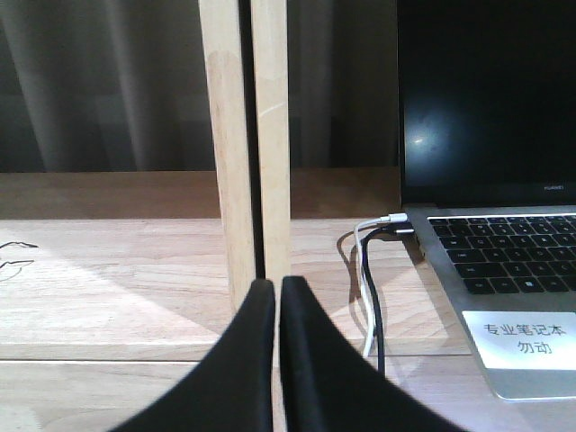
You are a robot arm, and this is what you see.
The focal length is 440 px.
Query: closer one? the spot at pixel (x=296, y=145) / the spot at pixel (x=130, y=238)
Result: the spot at pixel (x=130, y=238)
Query: Estimate how far the spot at pixel (x=480, y=41) lies from the spot at pixel (x=296, y=145) in the physical scene. [centimeters]
Result: 28.0 cm
Query: Which is nearer to the camera, would you say: the spot at pixel (x=26, y=391) or the spot at pixel (x=440, y=239)?
Result: the spot at pixel (x=26, y=391)
Query: Please report the distance between the lens and the spot at pixel (x=480, y=41). [centimeters]
Result: 45.1 cm
Query: Tell me the distance from the camera to the spot at pixel (x=24, y=335). [centimeters]
Result: 33.7 cm
